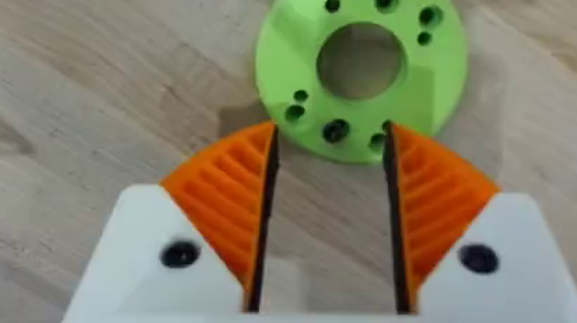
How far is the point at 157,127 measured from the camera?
24.6 cm

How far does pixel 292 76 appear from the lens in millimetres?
214

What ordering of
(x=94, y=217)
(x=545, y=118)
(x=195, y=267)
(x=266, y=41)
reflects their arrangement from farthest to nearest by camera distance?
(x=94, y=217), (x=545, y=118), (x=266, y=41), (x=195, y=267)

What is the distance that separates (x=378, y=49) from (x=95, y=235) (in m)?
0.169

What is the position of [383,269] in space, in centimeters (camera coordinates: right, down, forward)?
(4.9, 5.5, 26.5)

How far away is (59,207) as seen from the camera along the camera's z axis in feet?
0.867

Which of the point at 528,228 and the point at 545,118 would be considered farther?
the point at 545,118

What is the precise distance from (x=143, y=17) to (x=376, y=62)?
0.346 feet

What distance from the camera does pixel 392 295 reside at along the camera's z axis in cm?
27.0

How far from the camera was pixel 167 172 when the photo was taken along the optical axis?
254 mm

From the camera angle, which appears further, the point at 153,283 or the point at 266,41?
the point at 266,41

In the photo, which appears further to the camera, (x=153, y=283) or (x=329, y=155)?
(x=329, y=155)

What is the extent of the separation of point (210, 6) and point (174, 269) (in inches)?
5.03

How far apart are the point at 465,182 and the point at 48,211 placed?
0.204 metres

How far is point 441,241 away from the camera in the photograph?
0.149 metres

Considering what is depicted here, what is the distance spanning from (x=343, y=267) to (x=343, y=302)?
0.068ft

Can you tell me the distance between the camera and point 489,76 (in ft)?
0.746

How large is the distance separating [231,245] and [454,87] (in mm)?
117

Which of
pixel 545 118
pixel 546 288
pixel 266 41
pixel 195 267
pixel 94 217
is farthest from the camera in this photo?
pixel 94 217

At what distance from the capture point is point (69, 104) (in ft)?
0.802

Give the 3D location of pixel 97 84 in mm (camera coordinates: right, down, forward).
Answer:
(-88, -36, 240)

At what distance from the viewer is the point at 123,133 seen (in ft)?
0.813

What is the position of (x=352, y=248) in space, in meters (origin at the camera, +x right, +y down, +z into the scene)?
(0.033, 0.044, 0.262)
